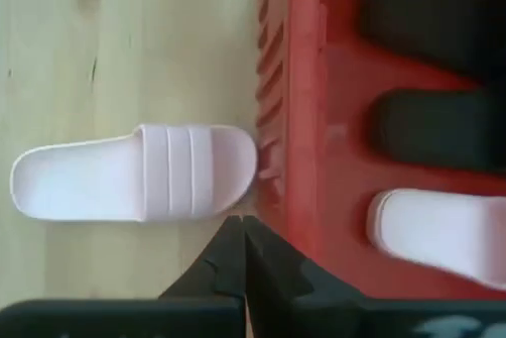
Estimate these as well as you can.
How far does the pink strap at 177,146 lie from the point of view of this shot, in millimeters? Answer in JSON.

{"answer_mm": 332}

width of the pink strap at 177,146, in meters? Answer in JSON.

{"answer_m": 0.071}

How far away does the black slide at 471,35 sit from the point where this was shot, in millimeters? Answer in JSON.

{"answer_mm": 368}

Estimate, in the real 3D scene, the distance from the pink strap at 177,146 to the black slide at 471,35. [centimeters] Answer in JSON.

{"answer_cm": 35.5}

